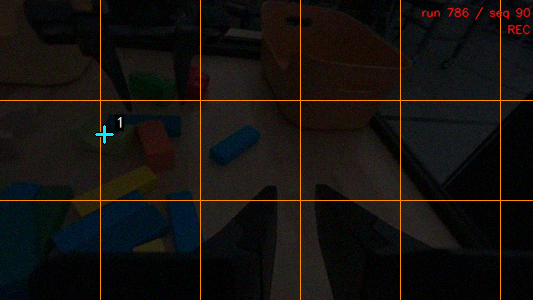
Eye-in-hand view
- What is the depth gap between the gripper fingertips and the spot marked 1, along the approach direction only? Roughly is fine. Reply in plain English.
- Around 20 cm to go.
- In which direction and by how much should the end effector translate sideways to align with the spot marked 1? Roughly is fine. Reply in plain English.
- Looks like 20 cm left.
